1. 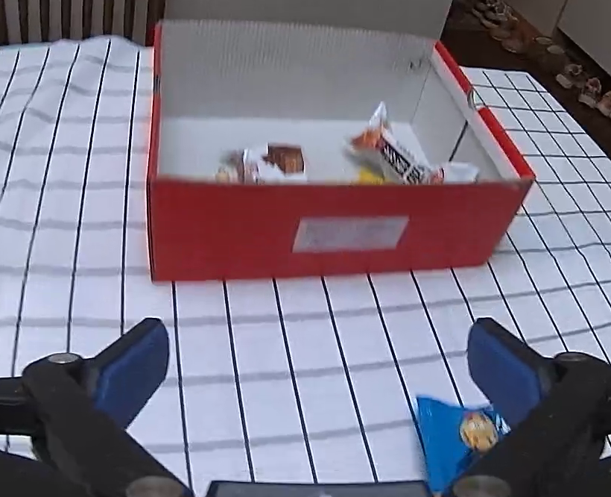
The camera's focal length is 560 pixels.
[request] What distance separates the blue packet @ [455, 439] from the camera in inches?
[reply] 12.3 inches
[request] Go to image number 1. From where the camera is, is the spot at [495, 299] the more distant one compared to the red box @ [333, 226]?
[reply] yes
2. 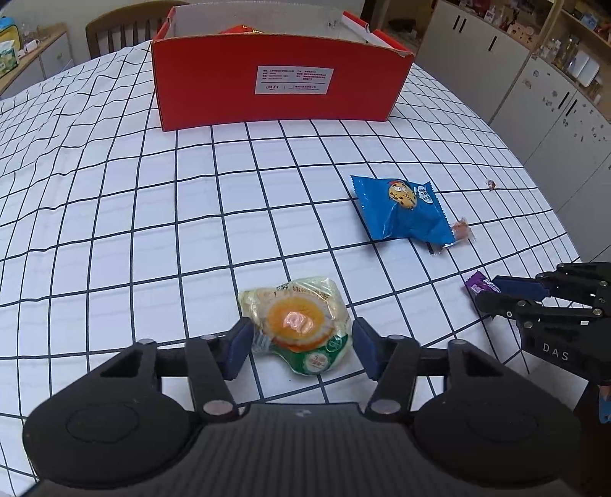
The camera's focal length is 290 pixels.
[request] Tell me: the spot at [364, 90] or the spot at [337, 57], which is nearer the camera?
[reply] the spot at [337, 57]
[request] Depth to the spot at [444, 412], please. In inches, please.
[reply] 2.1 inches
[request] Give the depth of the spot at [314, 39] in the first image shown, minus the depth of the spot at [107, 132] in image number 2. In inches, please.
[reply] 9.4 inches
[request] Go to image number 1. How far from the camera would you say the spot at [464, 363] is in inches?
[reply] 15.4 inches
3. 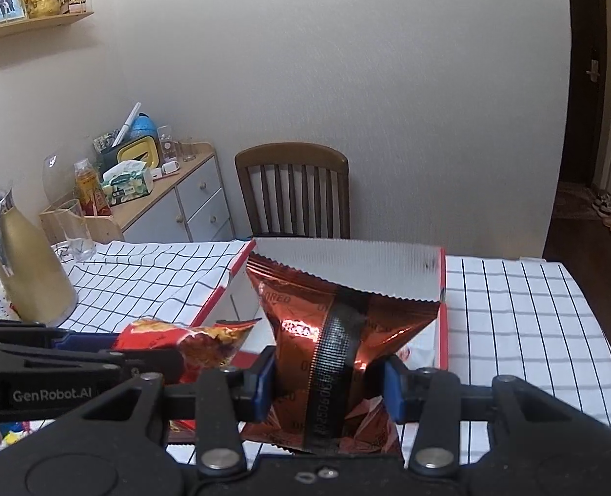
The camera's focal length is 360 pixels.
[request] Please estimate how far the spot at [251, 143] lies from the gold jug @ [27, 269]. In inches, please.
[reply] 35.6 inches
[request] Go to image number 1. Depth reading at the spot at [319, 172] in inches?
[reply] 19.8 inches
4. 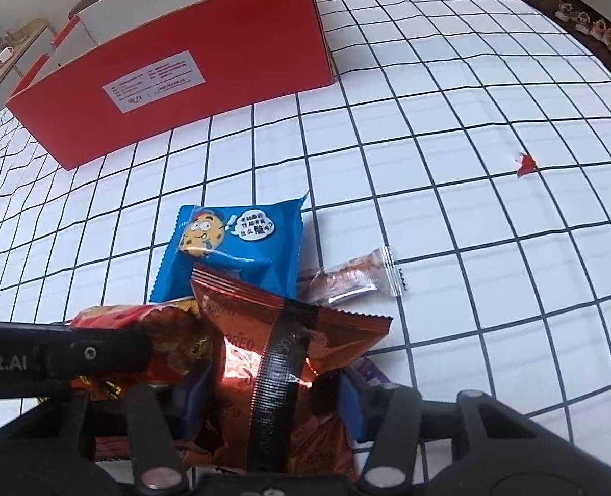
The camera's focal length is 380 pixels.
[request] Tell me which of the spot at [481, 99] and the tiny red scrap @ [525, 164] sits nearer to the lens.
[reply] the tiny red scrap @ [525, 164]
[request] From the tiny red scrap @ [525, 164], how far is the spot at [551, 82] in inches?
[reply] 4.6 inches
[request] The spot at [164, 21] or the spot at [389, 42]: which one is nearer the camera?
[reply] the spot at [164, 21]
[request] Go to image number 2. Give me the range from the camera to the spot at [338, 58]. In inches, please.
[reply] 9.2 inches
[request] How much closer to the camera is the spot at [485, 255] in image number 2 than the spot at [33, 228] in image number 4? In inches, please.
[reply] 2.0 inches
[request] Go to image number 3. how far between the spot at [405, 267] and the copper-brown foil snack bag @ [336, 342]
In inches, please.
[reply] 15.4 inches
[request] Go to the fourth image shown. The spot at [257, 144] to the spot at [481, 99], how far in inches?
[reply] 6.8 inches
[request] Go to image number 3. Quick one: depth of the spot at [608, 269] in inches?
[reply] 59.2 inches
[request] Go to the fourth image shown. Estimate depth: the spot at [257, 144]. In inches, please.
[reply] 10.6 inches
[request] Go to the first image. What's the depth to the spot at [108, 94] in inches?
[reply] 20.8 inches
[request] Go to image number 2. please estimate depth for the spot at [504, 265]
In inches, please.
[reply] 9.5 inches
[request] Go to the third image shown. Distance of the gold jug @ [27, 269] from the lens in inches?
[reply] 20.2 inches
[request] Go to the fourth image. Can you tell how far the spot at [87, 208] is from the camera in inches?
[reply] 11.2 inches
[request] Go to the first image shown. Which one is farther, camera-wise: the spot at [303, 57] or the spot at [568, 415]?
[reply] the spot at [303, 57]
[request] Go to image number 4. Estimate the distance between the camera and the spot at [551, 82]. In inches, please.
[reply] 9.8 inches
